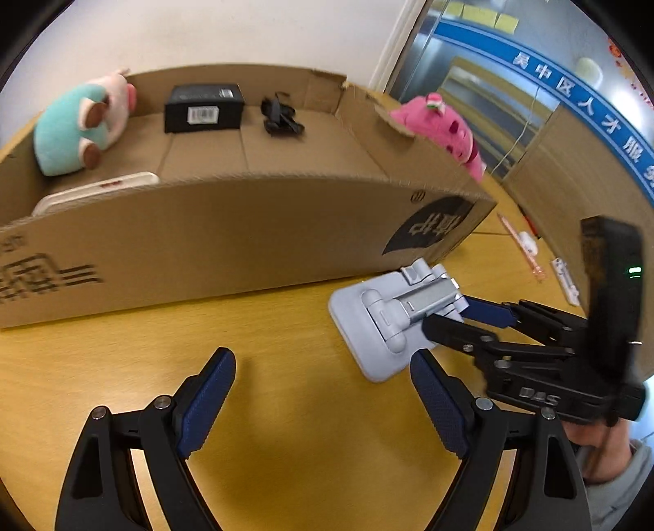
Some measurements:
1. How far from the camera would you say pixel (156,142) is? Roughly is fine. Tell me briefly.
Around 21 cm.
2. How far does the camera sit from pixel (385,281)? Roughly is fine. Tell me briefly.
17 cm or so.
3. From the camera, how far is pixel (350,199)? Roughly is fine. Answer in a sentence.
Pixel (350,199) sits about 11 cm away.
